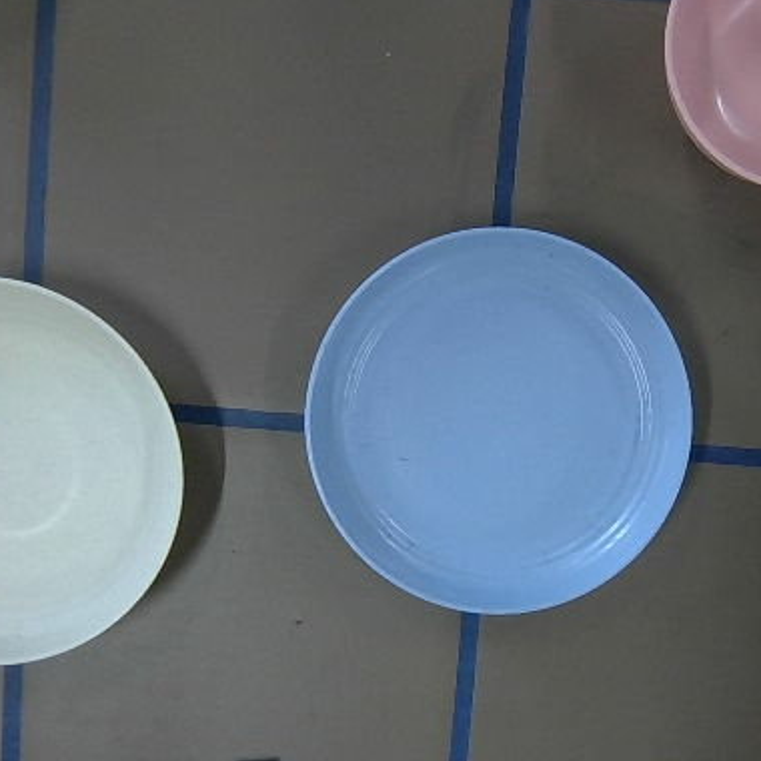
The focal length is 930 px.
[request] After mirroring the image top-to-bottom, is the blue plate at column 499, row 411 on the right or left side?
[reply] Right
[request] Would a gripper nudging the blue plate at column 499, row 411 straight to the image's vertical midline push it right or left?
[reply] Left
